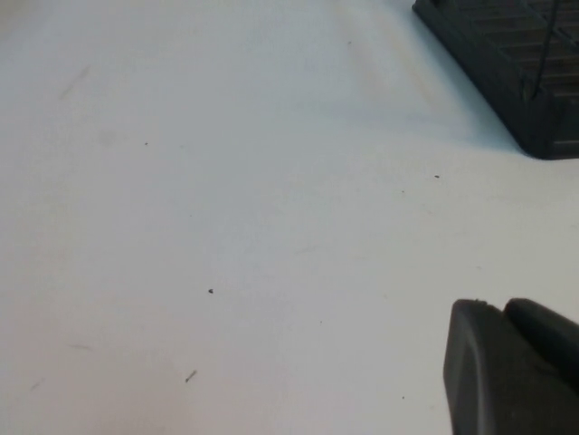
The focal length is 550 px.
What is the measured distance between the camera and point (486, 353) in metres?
0.09

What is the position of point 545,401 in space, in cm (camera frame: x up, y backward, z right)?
(-2.6, -8.0, 3.7)

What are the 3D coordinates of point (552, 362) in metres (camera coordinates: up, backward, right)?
(-0.023, -0.092, 0.043)

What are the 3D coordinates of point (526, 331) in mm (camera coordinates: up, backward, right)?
(-20, -102, 43)

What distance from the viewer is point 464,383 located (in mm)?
104

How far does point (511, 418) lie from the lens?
76 mm

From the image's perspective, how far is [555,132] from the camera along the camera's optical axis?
0.36 meters

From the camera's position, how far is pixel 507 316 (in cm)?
10.9

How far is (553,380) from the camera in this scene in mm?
87

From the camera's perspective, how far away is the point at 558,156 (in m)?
0.37

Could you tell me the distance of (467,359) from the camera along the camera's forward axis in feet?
0.34

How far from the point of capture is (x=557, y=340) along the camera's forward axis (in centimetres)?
9.8

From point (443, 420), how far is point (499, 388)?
0.16m
